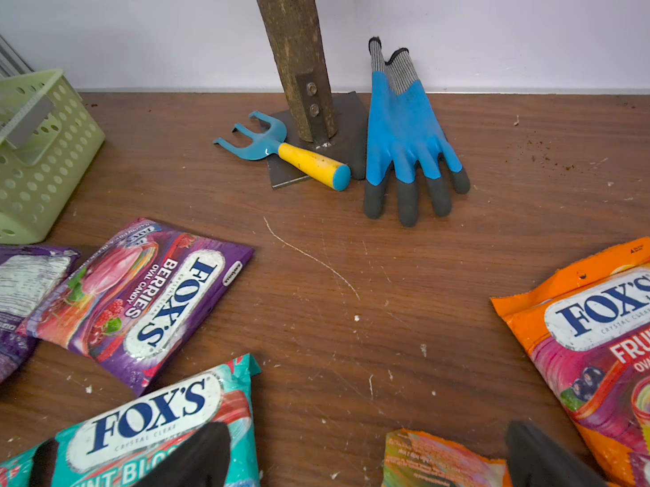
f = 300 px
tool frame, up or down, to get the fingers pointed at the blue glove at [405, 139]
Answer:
Up.
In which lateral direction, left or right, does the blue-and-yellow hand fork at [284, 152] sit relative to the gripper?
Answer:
Left.
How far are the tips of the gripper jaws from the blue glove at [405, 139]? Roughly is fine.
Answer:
Around 309 millimetres.
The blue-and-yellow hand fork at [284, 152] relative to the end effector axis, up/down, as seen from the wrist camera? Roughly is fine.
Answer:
Up: 45 millimetres.
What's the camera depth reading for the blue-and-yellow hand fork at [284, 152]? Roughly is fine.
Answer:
Around 354 millimetres.
